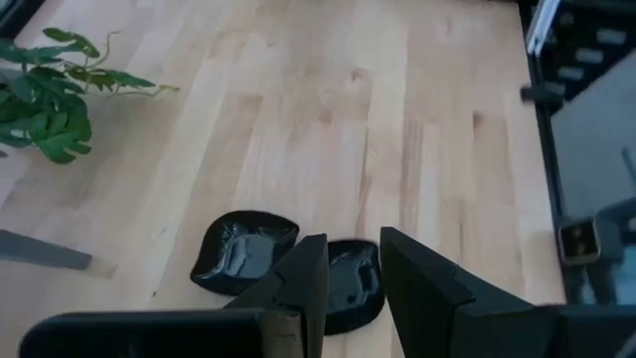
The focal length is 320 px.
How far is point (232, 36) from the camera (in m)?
0.463
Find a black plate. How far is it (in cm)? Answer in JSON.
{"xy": [250, 237], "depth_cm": 31.7}
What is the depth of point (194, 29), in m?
0.464
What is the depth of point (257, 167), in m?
0.378
